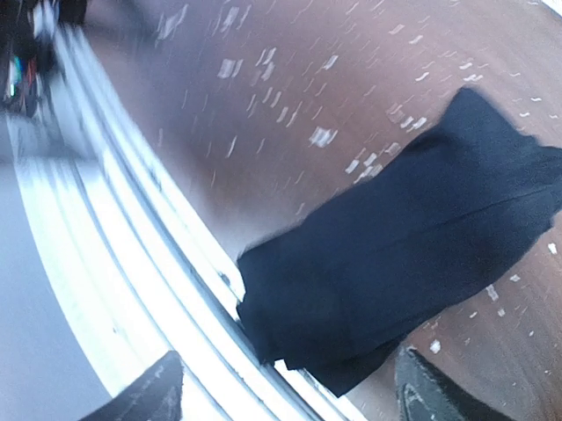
Pixel column 159, row 238 sits 21.0cm from the camera.
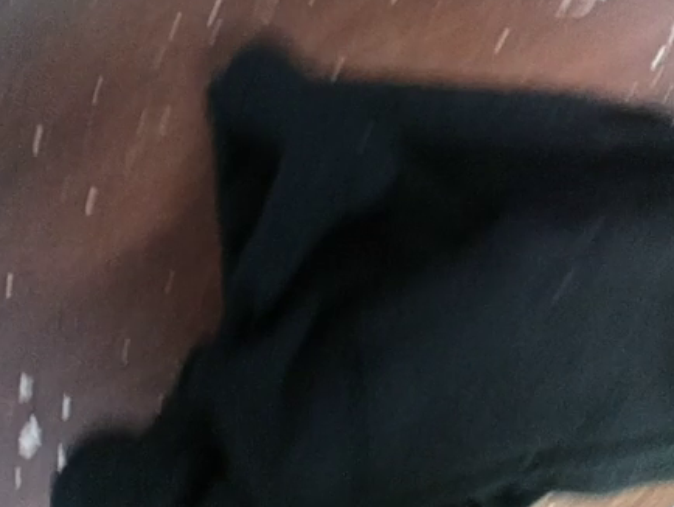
Pixel column 609, row 297 sits 11.0cm from the camera.
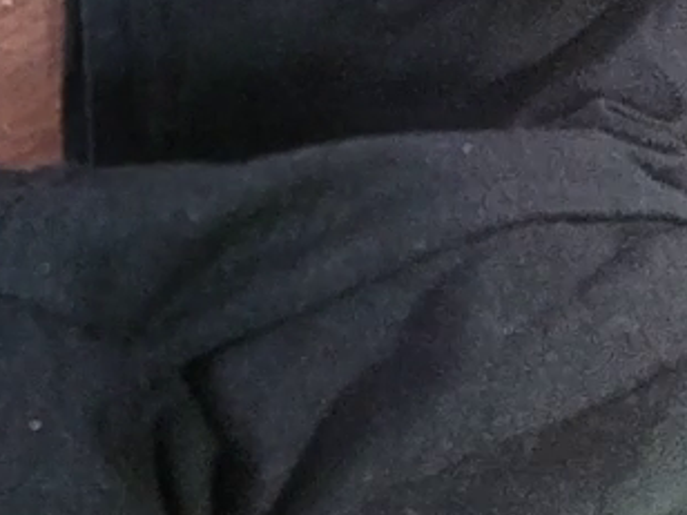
Pixel column 398, row 96 sits 14.3cm from the camera.
